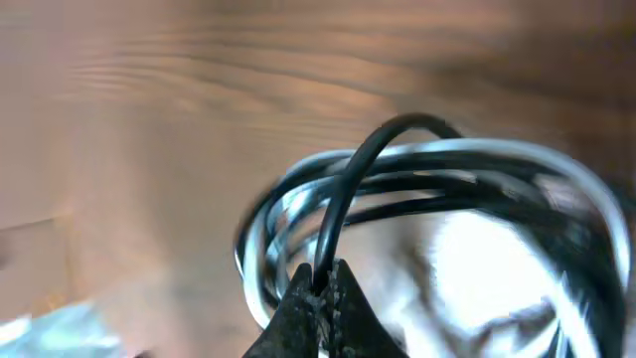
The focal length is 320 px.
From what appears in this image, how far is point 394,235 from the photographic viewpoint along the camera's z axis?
0.505ft

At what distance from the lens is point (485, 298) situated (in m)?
0.13

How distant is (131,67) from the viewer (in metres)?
0.30

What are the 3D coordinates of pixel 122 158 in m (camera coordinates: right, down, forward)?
(-0.218, -0.021, 0.363)

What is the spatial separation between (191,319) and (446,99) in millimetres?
322

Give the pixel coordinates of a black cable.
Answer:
[342,199]

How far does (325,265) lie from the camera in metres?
0.09

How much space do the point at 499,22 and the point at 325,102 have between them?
0.08m

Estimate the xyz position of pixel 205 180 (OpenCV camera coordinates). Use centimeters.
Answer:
(-8.7, 0.2, 25.6)

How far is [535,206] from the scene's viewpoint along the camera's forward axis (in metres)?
0.11

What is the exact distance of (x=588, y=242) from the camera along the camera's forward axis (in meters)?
0.10

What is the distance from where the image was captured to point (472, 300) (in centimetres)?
13.4

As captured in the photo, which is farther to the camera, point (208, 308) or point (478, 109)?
point (208, 308)

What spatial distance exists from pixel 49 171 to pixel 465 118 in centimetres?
77.8

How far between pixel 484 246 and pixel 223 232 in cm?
18.9

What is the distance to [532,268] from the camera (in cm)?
11.7

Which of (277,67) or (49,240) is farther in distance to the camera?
(49,240)

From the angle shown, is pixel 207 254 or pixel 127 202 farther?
pixel 127 202
